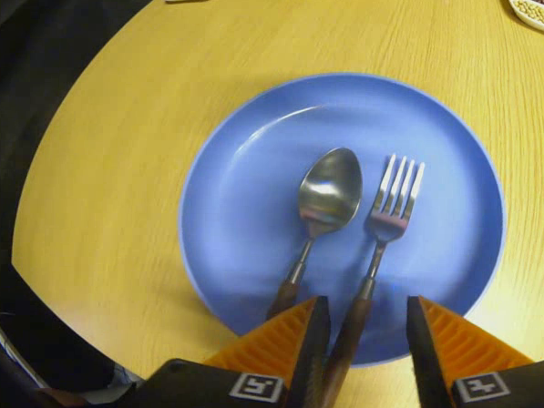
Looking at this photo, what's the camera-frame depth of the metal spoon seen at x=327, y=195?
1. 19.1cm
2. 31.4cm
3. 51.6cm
1
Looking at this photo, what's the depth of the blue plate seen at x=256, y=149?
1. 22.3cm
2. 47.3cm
1
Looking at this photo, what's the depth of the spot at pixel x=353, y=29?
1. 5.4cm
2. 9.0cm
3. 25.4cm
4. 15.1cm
3
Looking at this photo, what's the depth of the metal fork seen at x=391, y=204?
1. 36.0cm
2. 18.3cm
2
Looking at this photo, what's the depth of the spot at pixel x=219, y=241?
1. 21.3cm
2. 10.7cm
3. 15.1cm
1
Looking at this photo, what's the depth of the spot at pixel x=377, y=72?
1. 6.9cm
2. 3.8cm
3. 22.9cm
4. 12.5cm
3
